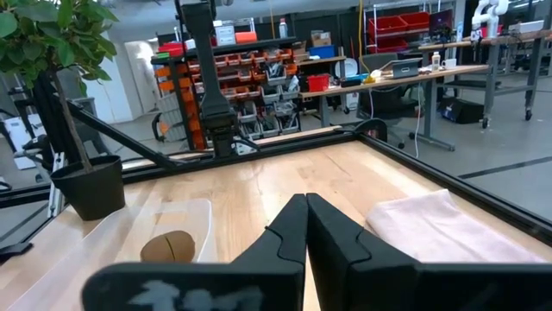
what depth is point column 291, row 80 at 2165mm.
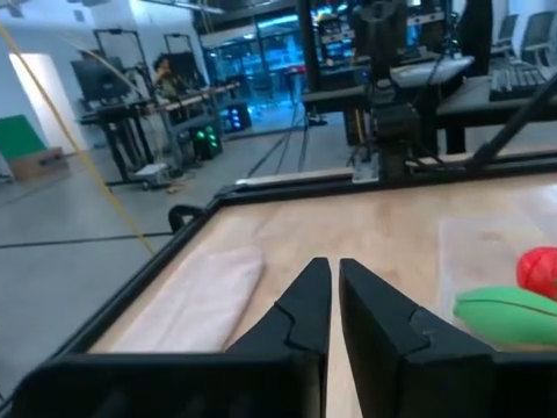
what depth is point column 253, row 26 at 4978mm.
